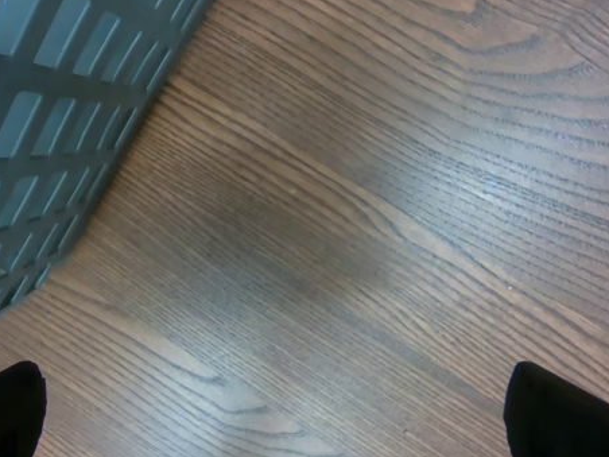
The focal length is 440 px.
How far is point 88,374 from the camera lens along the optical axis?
312 millimetres

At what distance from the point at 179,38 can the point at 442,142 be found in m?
0.168

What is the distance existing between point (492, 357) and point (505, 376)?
0.049ft

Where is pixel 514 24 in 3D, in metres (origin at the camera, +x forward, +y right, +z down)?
(0.256, 0.117, -0.115)

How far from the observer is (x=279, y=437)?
0.307 meters

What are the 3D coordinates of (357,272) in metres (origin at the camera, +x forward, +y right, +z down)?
(0.284, 0.033, 0.029)

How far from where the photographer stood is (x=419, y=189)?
10.75 inches

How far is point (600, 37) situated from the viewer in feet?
0.832

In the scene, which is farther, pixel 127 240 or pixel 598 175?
pixel 127 240

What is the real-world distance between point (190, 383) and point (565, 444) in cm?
27.4

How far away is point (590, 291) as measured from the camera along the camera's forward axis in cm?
27.5

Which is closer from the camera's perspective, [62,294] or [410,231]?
[410,231]

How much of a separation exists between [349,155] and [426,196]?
53 mm

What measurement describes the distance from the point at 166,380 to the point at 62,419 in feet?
0.315

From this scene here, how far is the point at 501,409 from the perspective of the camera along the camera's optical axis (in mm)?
90

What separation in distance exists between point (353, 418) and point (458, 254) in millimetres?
131

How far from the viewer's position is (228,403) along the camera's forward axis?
1.004 ft

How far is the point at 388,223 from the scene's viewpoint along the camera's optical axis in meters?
0.278

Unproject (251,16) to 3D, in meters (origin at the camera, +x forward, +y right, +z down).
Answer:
(0.265, -0.033, -0.129)

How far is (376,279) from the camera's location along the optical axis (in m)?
0.284

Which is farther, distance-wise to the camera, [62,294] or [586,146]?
[62,294]
